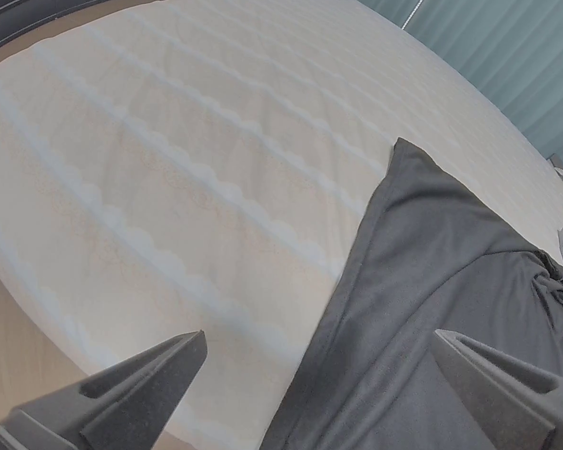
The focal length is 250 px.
**Quick one: depth of the spot at pixel (542,246) in millimeters? No need to be exact.**
361 millimetres

**Looking at this photo, what's the depth of the spot at pixel (500,159) in millimeters? No need to be exact.**
480 millimetres

**whether the spot at pixel (107,244) is farther from the viewer than the spot at pixel (522,330)
Reply YES or NO.**
NO

**What's nearer the camera in this picture, the spot at pixel (238,275) or the spot at pixel (276,143)?**
the spot at pixel (238,275)

**In this picture, how far from the camera is the spot at pixel (198,68) in millimeters? No need to be exact.**
270 millimetres

